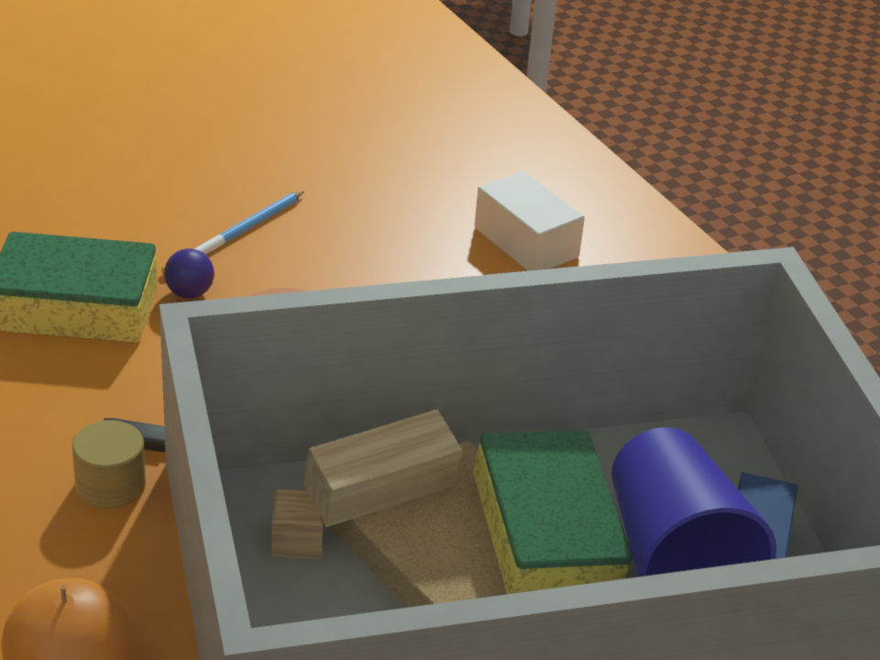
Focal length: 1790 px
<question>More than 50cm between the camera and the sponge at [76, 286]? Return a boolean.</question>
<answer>True</answer>
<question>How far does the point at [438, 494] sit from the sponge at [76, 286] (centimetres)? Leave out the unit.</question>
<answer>28.5</answer>
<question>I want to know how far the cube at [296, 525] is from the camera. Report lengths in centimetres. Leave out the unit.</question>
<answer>99.3</answer>
